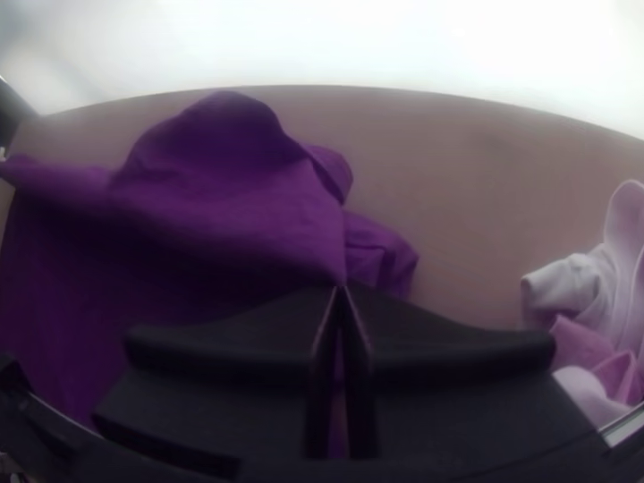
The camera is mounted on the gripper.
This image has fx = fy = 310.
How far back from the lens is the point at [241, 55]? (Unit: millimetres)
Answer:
312
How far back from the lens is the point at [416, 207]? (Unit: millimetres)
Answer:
188
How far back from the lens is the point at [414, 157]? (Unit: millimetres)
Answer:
195
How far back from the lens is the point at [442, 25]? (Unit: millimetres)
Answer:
242
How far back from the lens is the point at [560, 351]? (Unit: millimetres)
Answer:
86
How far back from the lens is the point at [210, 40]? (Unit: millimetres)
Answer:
316
